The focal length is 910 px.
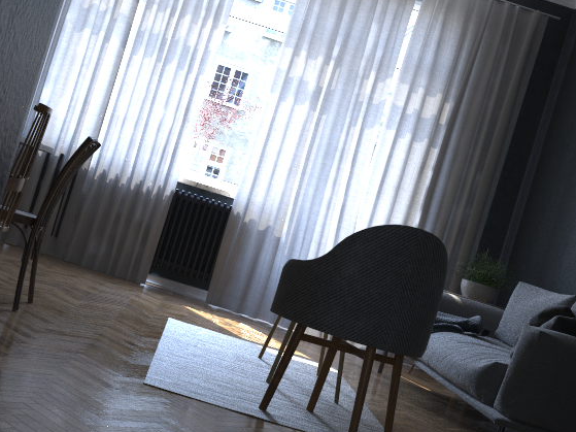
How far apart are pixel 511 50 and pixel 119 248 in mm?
3262

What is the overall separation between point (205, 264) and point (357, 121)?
1530 millimetres

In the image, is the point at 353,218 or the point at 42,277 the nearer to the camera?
the point at 42,277

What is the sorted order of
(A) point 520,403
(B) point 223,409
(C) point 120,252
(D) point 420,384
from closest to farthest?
(B) point 223,409
(A) point 520,403
(D) point 420,384
(C) point 120,252

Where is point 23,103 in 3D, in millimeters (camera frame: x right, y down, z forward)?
(-360, -153, 1224)

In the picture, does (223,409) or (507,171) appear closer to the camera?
(223,409)

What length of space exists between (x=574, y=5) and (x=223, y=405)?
16.6ft

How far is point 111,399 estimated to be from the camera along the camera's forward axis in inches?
112

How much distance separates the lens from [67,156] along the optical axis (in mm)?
6544

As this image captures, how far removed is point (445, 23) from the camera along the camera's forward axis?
6.77 meters

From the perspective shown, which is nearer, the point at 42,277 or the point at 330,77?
the point at 42,277

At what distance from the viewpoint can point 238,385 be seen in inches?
148

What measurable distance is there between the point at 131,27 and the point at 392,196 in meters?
2.27

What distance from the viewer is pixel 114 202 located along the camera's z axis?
6.56m

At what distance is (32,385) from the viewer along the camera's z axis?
8.86ft

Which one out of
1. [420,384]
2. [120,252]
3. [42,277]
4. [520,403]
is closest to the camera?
[520,403]

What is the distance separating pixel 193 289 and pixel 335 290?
3.64 m

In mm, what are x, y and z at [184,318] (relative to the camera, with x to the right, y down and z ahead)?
(-617, 610, 5451)

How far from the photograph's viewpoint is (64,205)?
6.60 m

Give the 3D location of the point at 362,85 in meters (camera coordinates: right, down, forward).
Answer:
(0.54, -0.96, 6.70)

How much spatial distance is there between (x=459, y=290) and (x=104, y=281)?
2.59 m

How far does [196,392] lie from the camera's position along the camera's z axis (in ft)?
11.0

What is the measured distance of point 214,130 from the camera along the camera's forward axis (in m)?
6.96
